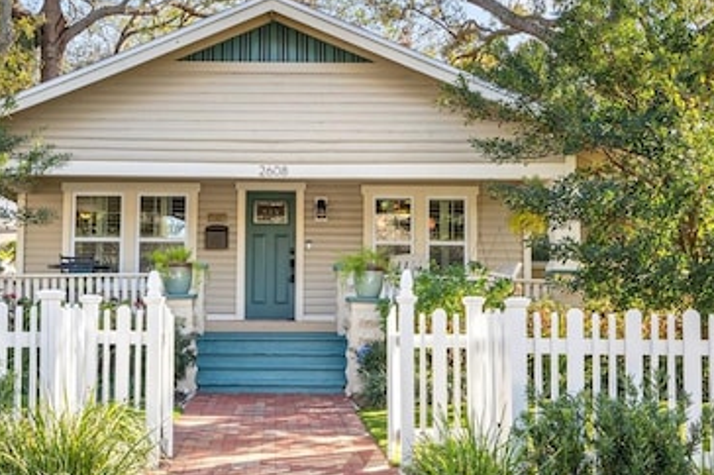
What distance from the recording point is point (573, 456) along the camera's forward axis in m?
5.36

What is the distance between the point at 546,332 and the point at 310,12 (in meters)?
7.08

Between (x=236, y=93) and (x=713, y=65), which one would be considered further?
(x=236, y=93)

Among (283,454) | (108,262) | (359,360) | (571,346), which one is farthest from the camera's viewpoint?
(108,262)

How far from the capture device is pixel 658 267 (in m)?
7.65

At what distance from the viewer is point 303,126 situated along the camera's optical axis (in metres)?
13.4

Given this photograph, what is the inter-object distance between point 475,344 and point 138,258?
889 centimetres

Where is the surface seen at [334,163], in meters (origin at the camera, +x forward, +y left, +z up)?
(13.29, 0.38, 1.20)

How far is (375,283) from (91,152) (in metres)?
5.13

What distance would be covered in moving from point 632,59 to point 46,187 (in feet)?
32.5

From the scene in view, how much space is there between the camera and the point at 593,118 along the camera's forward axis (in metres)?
8.19

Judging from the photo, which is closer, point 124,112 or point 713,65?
point 713,65

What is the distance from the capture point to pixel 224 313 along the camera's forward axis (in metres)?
14.3

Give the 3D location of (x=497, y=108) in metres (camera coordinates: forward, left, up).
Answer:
(10.84, -1.80, 1.67)

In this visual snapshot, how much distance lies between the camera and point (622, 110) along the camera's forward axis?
8142mm

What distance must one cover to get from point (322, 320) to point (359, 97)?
12.9 feet

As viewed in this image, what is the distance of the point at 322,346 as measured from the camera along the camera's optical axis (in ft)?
40.8

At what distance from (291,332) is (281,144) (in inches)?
122

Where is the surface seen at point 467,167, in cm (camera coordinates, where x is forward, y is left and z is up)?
(1330, -175, 111)

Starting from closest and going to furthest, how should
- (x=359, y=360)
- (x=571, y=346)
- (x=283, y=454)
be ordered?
(x=571, y=346), (x=283, y=454), (x=359, y=360)

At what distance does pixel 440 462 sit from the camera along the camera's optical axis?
5.56m

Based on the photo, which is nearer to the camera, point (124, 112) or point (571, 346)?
point (571, 346)

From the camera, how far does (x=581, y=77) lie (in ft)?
28.3
